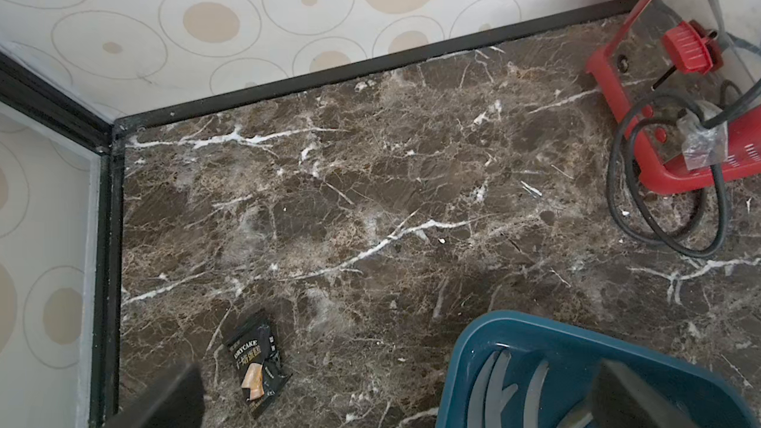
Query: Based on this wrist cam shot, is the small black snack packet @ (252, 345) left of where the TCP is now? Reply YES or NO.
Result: YES.
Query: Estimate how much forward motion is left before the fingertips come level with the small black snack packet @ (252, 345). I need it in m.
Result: ~0.208 metres.
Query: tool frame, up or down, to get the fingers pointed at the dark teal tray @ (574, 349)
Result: Down.
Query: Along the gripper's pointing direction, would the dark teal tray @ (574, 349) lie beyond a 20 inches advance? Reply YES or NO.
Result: NO.
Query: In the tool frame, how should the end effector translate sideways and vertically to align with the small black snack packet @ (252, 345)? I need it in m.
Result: 0.144 metres to the left and 0.241 metres down.
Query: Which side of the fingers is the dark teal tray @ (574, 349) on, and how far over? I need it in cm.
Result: 16.4 centimetres to the right.
